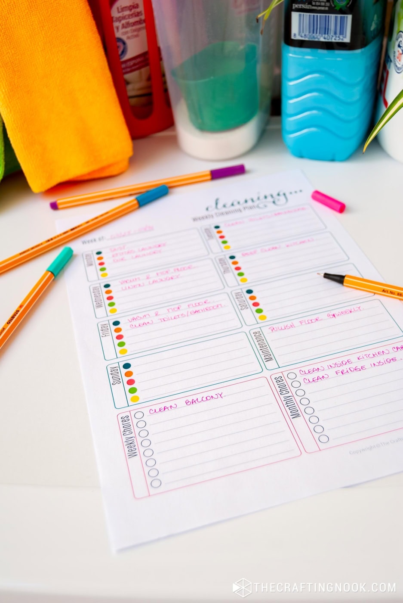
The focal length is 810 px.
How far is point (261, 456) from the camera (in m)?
0.474
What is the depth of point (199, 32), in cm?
62.6
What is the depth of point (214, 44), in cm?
63.0
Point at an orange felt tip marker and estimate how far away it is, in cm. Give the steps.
Pixel: (147, 187)
Edge pixels: (51, 205), (244, 167)
Apparent size = √((244 − 51)² + (205 − 167)²) = 197 px
Physical size ≈ 16.0 cm
Distance = focal length × physical size / apparent size = 810 × 16.0 / 197 = 65.8 cm
